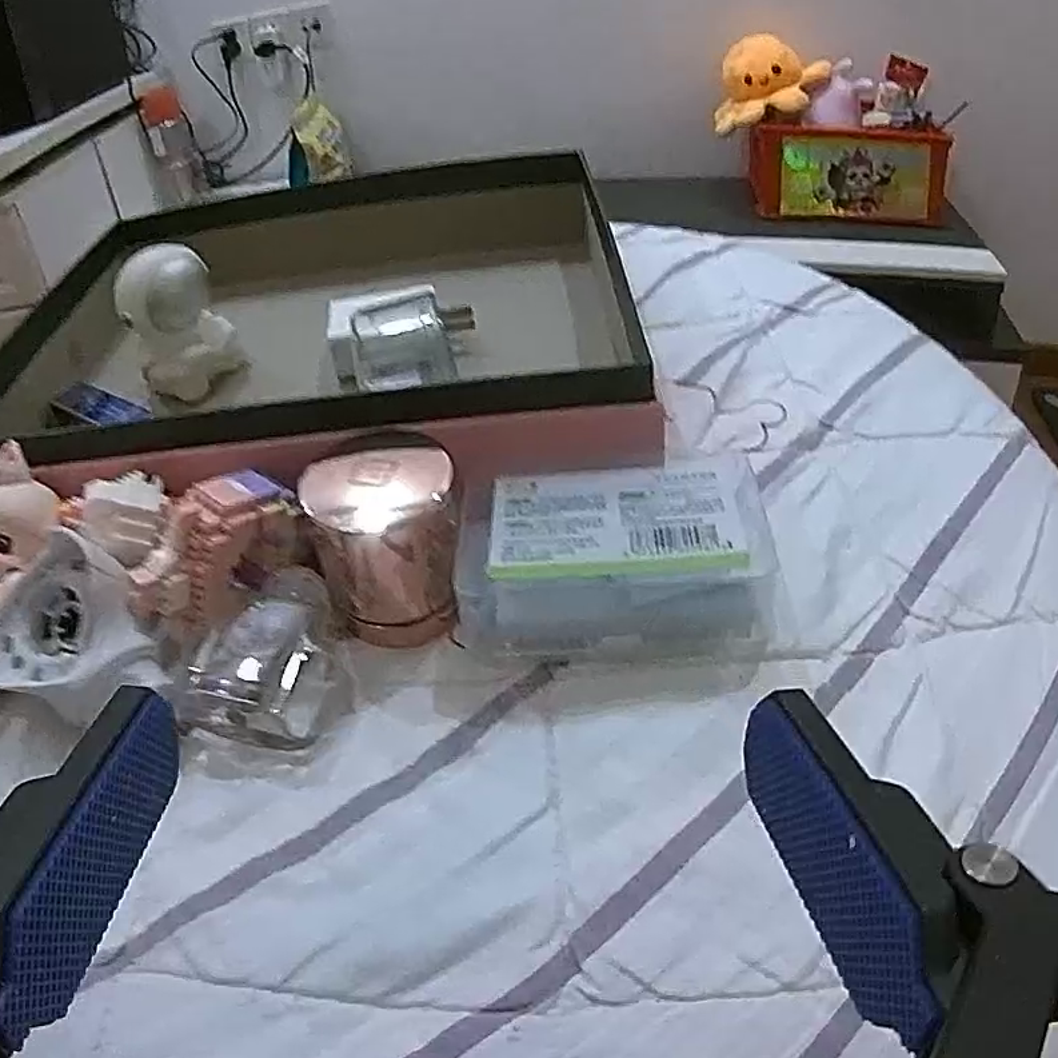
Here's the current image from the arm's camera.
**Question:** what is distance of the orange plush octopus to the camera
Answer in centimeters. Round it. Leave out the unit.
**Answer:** 110

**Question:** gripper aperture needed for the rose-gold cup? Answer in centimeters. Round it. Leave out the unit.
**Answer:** 4

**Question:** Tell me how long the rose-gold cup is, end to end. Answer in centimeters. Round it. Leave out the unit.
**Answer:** 6

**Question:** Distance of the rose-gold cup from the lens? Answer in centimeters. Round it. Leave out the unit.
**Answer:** 23

